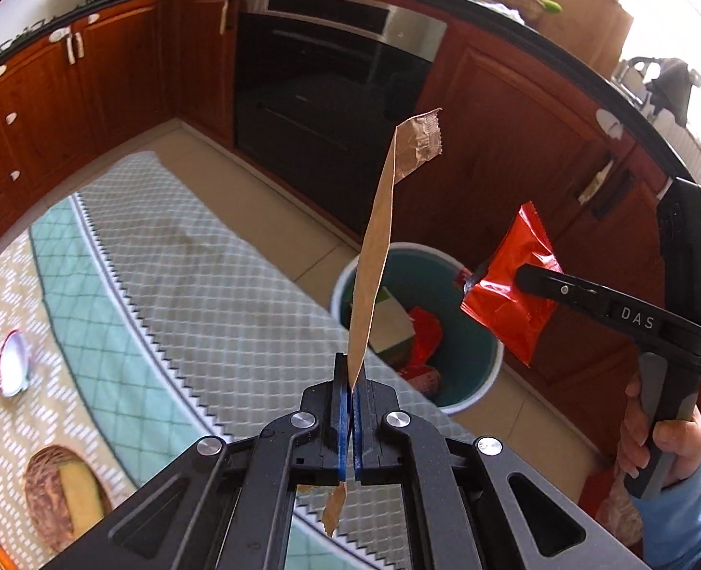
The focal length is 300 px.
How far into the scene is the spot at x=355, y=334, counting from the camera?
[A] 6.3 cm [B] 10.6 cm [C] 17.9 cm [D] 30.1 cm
[B] 10.6 cm
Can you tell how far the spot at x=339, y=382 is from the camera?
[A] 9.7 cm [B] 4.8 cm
[A] 9.7 cm
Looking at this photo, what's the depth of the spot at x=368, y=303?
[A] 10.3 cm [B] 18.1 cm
[A] 10.3 cm
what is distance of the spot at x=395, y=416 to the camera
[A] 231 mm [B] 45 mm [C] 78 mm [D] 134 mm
[C] 78 mm
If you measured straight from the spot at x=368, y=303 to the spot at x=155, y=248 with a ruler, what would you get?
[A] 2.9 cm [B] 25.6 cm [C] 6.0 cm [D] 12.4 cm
[B] 25.6 cm
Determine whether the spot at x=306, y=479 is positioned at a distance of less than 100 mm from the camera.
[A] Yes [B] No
[A] Yes
